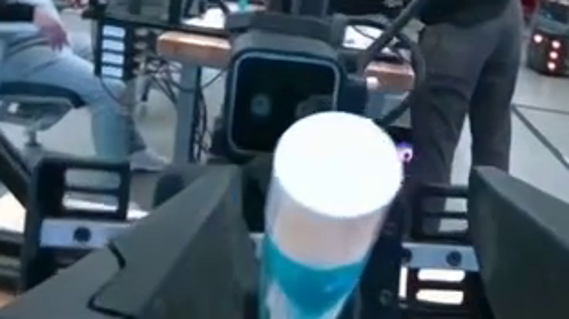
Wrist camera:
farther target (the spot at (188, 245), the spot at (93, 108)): The spot at (93, 108)
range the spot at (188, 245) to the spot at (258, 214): 16 cm
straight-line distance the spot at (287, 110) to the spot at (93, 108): 193 cm
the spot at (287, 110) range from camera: 25 cm
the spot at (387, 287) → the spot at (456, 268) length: 4 cm
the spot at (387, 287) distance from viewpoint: 22 cm
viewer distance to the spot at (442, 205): 25 cm
